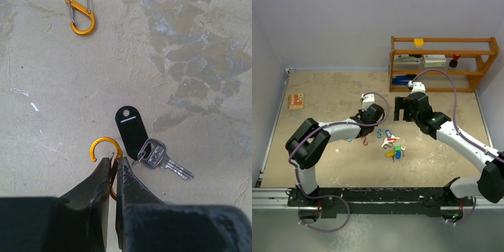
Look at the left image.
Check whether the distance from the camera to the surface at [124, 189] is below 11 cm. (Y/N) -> Y
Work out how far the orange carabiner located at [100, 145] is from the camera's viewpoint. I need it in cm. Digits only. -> 17.9
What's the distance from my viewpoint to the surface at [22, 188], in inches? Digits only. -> 6.8
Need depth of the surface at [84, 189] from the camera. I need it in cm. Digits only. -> 8.6
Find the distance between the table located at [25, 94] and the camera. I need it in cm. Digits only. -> 18.0
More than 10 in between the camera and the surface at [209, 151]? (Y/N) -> N
